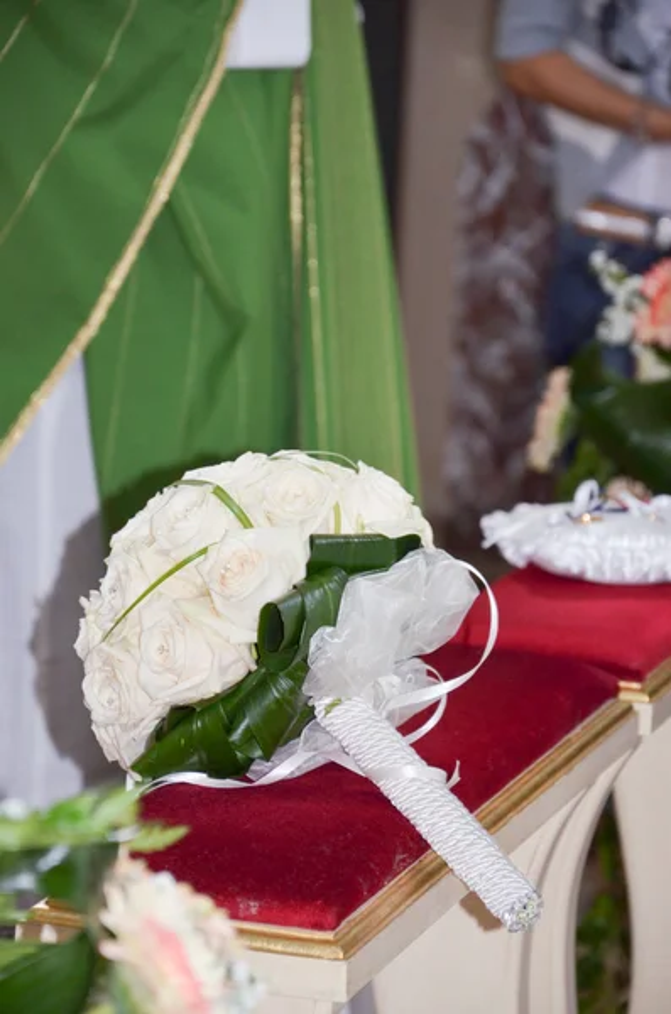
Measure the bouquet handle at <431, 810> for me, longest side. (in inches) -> 6.6
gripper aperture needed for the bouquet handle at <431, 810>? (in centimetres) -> 2.8
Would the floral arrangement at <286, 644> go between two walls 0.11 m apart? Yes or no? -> no
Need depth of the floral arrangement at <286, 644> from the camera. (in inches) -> 55.6
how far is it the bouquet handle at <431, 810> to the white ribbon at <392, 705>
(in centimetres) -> 12.3
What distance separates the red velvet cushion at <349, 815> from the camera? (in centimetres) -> 137.5
